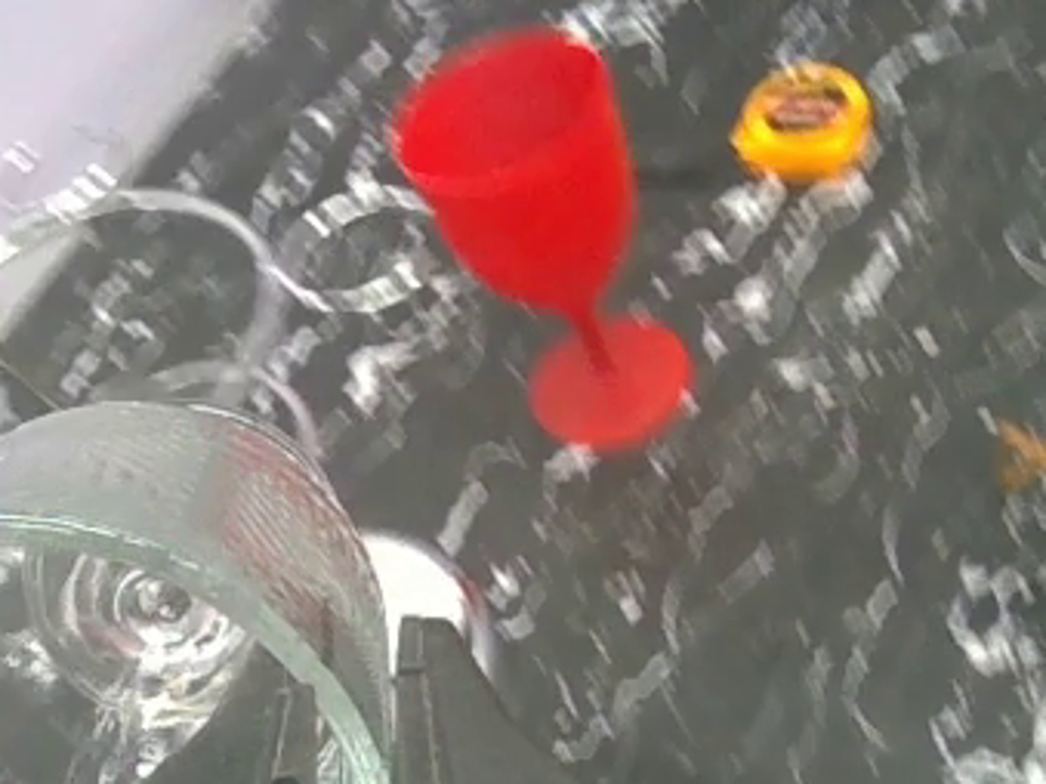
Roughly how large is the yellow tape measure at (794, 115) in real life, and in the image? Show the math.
Real size ≈ 6.5 cm
Opposite edges: (751, 94), (866, 152)
Size in pixels = √((866 − 751)² + (152 − 94)²) = 129 px
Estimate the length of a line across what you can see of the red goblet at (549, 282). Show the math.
Real size ≈ 18.5 cm
Opposite edges: (481, 41), (596, 444)
Size in pixels = √((596 − 481)² + (444 − 41)²) = 419 px
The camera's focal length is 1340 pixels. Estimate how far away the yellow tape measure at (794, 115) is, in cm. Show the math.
Distance = focal length × real size / size in pixels = 1340 × 6.5 / 129 = 67.5 cm
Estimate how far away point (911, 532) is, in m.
0.522
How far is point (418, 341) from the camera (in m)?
0.677
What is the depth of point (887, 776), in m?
0.474
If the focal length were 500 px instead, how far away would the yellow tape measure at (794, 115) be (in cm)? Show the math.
Distance = focal length × real size / size in pixels = 500 × 6.5 / 129 = 25.2 cm
